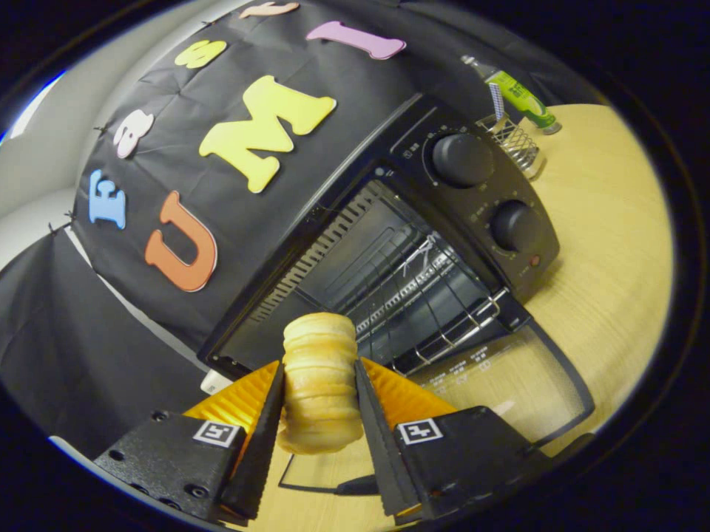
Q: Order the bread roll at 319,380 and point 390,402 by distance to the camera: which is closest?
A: Point 390,402.
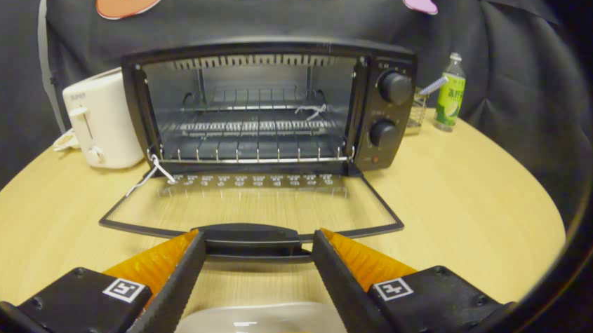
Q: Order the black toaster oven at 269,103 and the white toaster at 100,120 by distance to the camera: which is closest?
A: The white toaster.
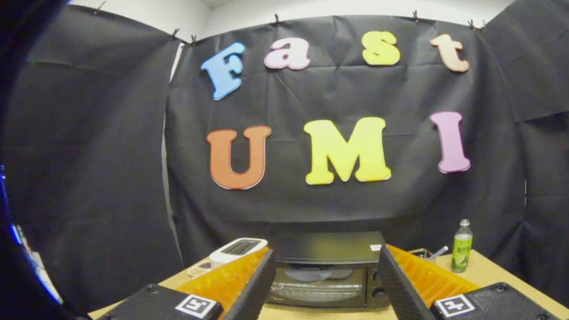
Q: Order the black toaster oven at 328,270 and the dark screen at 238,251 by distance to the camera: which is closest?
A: The black toaster oven.
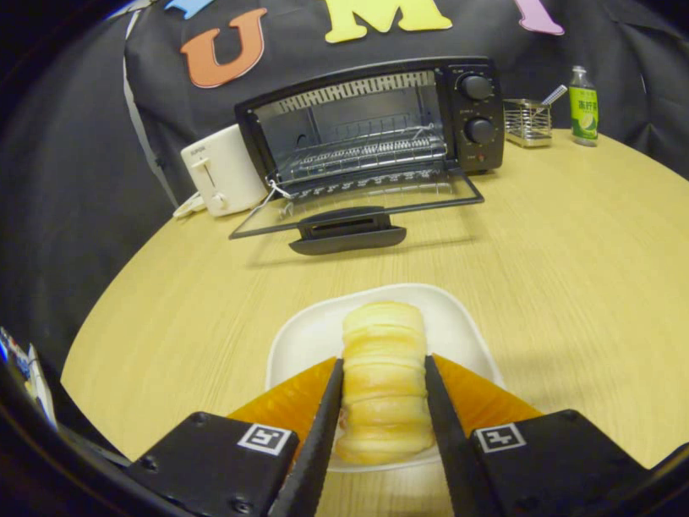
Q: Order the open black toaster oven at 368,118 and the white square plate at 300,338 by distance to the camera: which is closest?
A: The white square plate.
